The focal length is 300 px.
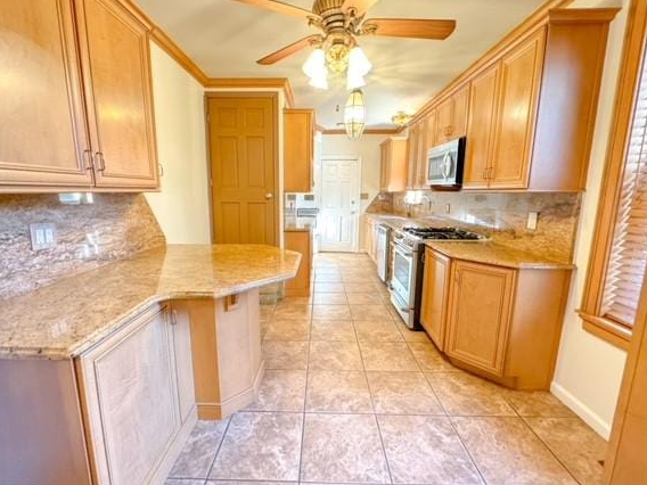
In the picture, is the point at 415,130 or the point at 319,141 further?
the point at 319,141

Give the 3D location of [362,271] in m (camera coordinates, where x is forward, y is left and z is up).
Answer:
(4.95, -0.64, -0.48)

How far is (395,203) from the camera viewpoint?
19.3ft

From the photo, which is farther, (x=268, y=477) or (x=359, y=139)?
(x=359, y=139)

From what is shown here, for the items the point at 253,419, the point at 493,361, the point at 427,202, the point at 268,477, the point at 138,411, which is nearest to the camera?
the point at 138,411

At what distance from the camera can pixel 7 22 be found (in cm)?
89

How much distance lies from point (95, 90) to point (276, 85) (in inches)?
87.8

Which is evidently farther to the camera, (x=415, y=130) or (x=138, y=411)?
(x=415, y=130)

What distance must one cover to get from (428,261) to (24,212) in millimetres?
2688

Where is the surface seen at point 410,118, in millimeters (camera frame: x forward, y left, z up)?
(4180, -1203, 1725)

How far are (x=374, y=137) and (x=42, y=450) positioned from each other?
595 centimetres

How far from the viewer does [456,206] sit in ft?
11.8

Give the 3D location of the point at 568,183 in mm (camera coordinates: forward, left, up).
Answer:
(1843, -1472, 355)

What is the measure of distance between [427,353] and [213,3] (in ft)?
9.83

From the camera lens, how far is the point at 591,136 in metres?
1.78

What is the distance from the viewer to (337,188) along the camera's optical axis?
19.8 ft

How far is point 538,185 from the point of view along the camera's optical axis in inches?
72.9

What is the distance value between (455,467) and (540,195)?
1.86 m

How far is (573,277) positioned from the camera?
1.93 m

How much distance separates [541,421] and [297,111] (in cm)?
345

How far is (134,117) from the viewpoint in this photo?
1.53 metres

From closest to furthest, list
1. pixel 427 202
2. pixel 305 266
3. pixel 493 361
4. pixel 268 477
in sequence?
pixel 268 477
pixel 493 361
pixel 305 266
pixel 427 202

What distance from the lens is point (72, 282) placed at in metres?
1.37
